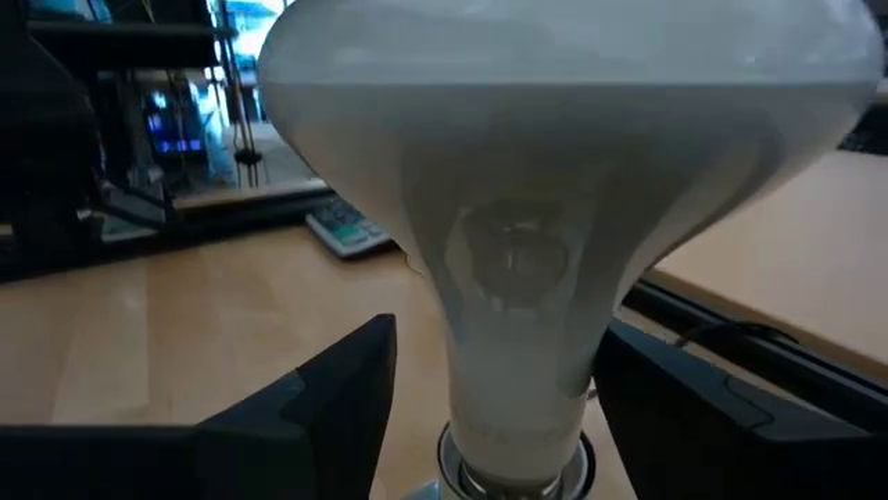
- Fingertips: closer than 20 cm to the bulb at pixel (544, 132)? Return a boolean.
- true
